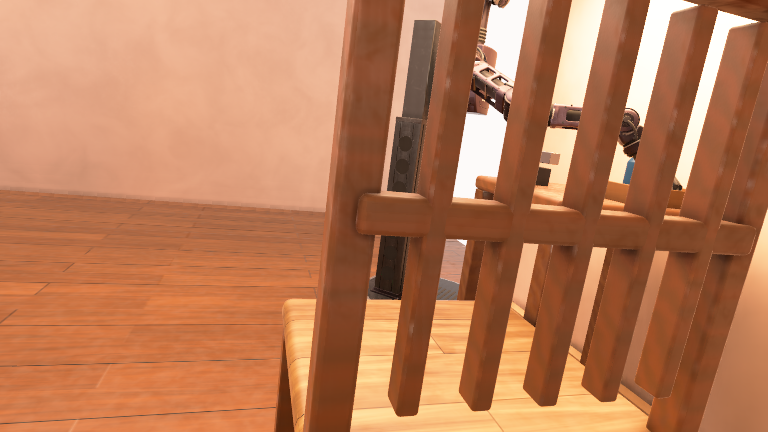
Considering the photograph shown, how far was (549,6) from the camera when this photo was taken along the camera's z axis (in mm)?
405

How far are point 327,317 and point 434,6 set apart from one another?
13.933 feet

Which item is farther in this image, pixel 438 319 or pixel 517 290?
pixel 517 290

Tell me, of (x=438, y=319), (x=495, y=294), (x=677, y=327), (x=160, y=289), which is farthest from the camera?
(x=160, y=289)

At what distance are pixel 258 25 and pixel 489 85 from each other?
10.207ft

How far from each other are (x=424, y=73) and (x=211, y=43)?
2838mm

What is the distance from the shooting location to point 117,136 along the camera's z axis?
363.1 centimetres

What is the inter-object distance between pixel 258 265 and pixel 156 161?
189.1 cm

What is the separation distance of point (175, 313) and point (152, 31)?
274.7cm

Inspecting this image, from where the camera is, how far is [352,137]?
39.2 centimetres

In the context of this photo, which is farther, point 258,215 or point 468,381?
point 258,215

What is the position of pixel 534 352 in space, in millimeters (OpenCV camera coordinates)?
(185, 167, 530)

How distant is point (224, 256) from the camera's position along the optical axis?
2.622m

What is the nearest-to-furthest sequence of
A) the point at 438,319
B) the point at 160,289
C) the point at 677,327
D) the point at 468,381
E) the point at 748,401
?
the point at 468,381 → the point at 677,327 → the point at 438,319 → the point at 748,401 → the point at 160,289

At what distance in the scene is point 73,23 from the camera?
337.6 centimetres

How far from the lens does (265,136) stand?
3.947m

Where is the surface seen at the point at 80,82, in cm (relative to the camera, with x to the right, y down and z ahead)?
(-244.2, -107.4, 347.6)

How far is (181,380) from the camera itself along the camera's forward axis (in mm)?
1404

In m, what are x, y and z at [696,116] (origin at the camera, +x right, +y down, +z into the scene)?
(1.001, -0.319, 1.383)

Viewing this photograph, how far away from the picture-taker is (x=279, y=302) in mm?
2082

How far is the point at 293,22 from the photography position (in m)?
3.794

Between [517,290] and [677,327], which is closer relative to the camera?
[677,327]

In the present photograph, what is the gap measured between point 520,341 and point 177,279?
1.864m
